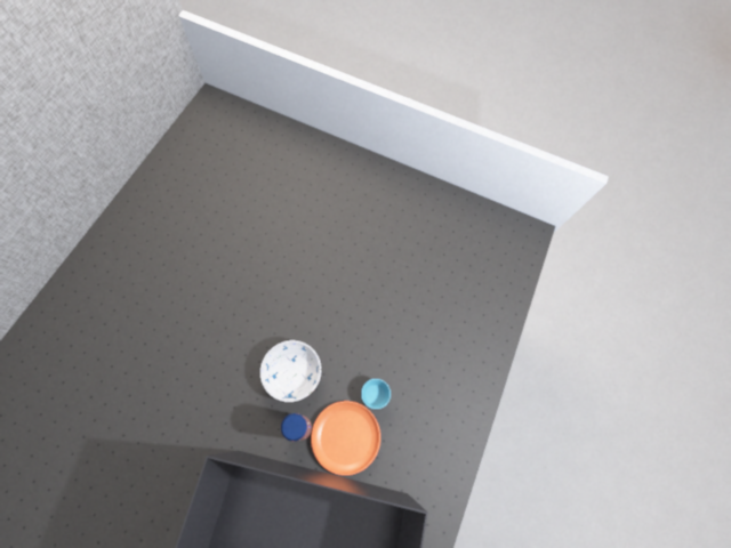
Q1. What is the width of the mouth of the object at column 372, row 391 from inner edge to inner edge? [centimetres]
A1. 6.3 centimeters

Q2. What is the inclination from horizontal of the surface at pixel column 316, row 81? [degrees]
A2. 90°

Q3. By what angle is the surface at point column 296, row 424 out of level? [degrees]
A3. 1°

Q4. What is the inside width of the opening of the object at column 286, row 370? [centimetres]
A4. 13.1 centimeters

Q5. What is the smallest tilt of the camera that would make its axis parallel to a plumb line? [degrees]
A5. 21°

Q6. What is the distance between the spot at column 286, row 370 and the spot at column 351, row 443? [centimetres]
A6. 22.5 centimeters

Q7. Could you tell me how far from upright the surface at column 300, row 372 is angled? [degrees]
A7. 90°

